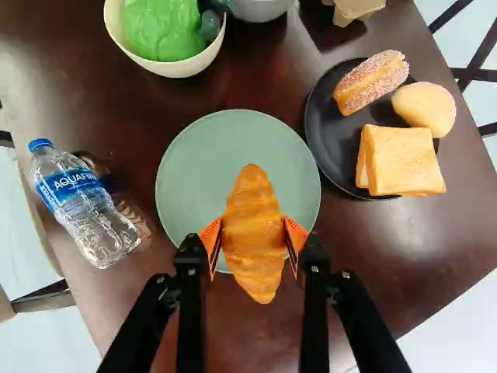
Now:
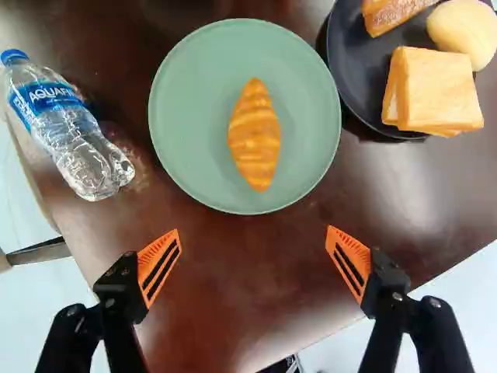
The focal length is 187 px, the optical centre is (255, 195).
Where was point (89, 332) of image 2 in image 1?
on the gripper
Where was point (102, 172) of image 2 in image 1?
[115, 245]
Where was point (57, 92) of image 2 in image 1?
[78, 178]
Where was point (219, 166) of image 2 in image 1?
hidden
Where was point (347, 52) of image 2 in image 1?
[323, 128]
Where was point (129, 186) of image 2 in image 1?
[135, 249]
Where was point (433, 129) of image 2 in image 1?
[401, 193]
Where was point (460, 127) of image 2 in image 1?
[424, 192]
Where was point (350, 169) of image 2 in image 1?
[332, 227]
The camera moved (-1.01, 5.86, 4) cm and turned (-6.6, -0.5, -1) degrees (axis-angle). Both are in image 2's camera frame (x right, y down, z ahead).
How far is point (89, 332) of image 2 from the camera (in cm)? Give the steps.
Match in image 1: it moves with the camera, so can't triangulate
Estimated depth ≈ 10.0 cm
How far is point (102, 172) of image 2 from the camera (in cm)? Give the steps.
Match in image 1: (115, 245)
Lens distortion: small
With the camera's turn undone = (115, 245) rotated by (6.6, 0.5, 1) degrees = (120, 220)
Parallax in y = 220 − 172 = 48 px
Pixels from centre = 220 − 195 = 25 px
Depth = (focal length × move down − pixels from centre × move ahead) / parallax = (187 × 5.86 − 25 × 4) / 48 = (1095.82 − 100) / 48 = 995.82 / 48 = 20.7 cm
